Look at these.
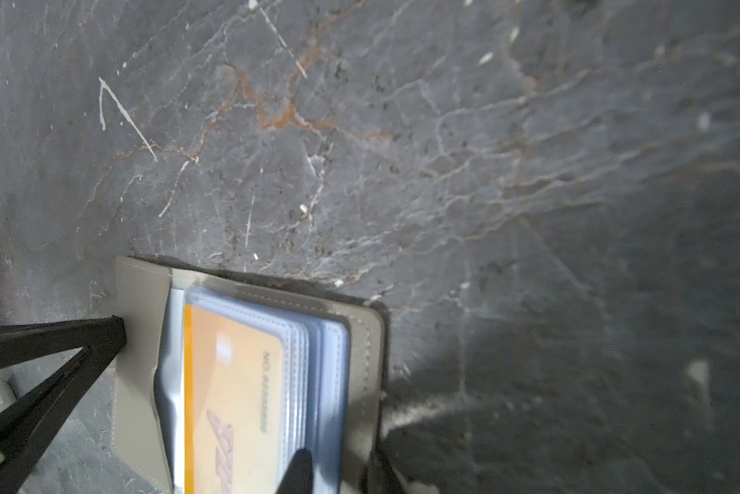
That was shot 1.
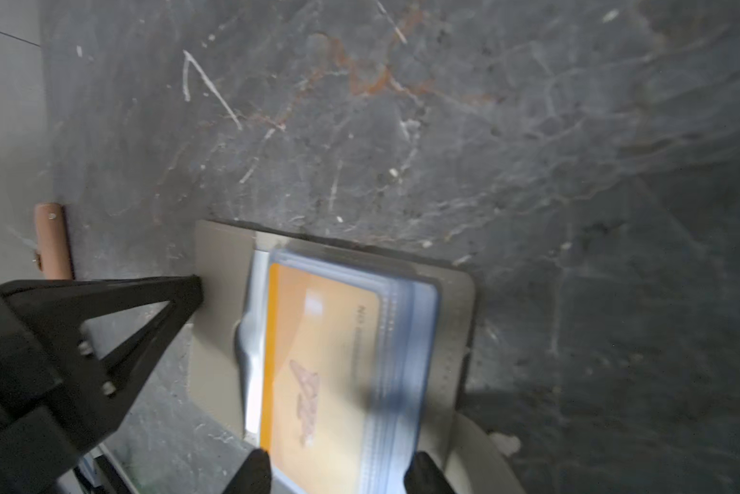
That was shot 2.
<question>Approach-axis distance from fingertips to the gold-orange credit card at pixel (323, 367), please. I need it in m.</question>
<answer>approx. 0.035 metres</answer>
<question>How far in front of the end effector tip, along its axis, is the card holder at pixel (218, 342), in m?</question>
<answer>approx. 0.091 metres</answer>
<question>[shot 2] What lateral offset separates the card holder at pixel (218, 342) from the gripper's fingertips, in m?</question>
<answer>0.075 metres left</answer>
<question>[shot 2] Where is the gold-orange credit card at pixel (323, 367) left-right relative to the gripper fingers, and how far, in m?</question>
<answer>0.009 metres left</answer>
